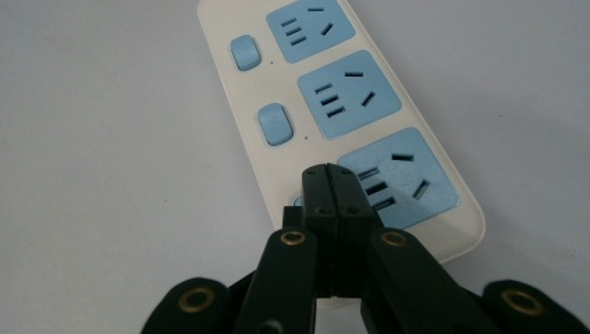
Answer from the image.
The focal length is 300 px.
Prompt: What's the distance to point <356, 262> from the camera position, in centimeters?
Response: I'd say 7.6 cm.

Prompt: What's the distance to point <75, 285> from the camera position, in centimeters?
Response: I'd say 14.8 cm.

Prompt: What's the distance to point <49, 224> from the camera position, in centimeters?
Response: I'd say 16.2 cm.

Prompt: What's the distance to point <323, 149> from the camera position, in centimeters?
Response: I'd say 11.9 cm.

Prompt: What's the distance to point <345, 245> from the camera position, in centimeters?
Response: I'd say 7.5 cm.

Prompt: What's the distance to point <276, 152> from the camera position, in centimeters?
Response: I'd say 12.3 cm.

